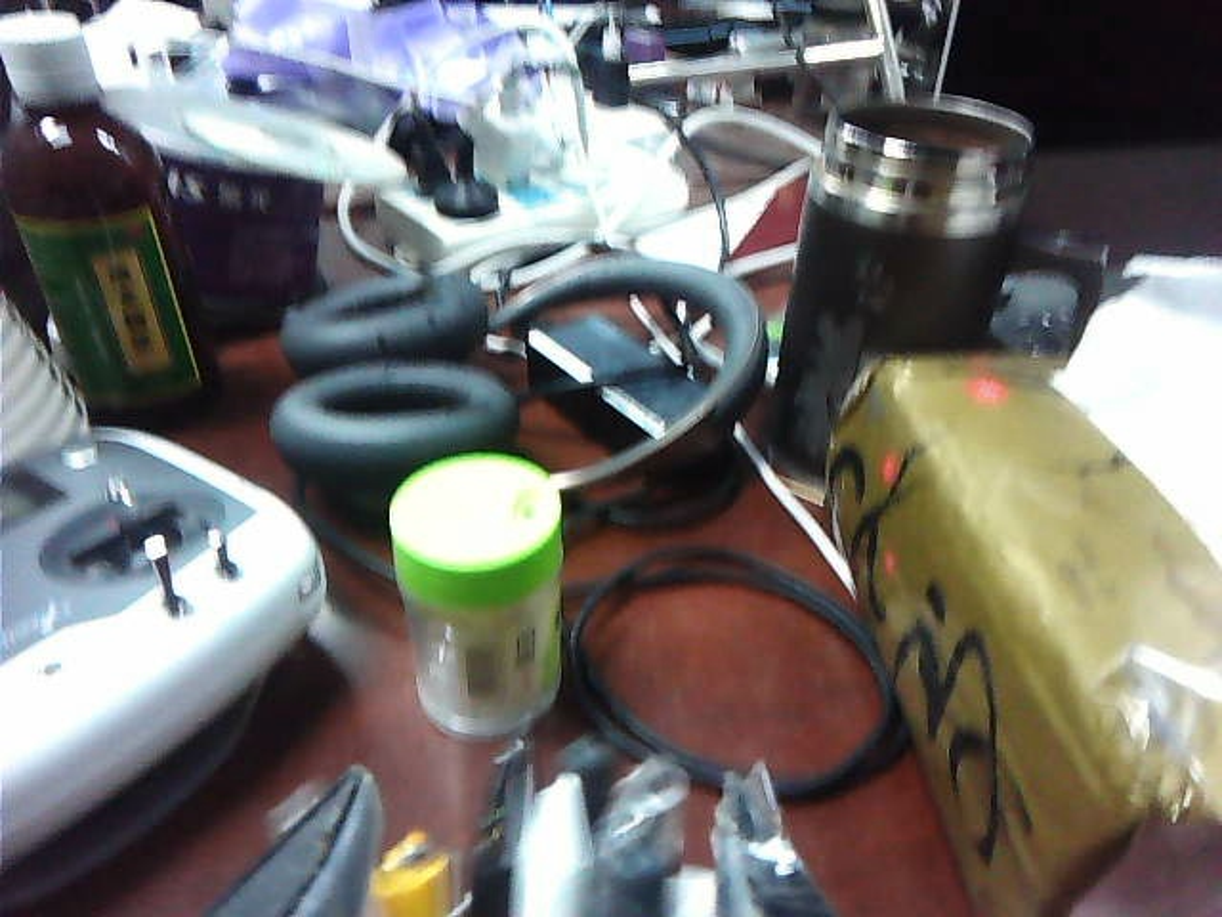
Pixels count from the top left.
[request] Were the green-capped jar and the brown bottle near 83,176 swapped, would the camera then see the green-capped jar to the left or right of the brown bottle near 83,176? Format: JSON
[reply] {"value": "left"}
[request] If this photo were rotated 180 degrees, would the gold patterned box near 1041,600 end up right of centre? Format: JSON
[reply] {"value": "no"}
[request] To put a marker next to the green-capped jar on the side nearest the brown bottle near 83,176, should it go on the right or left of the green-capped jar in the photo? Format: JSON
[reply] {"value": "left"}
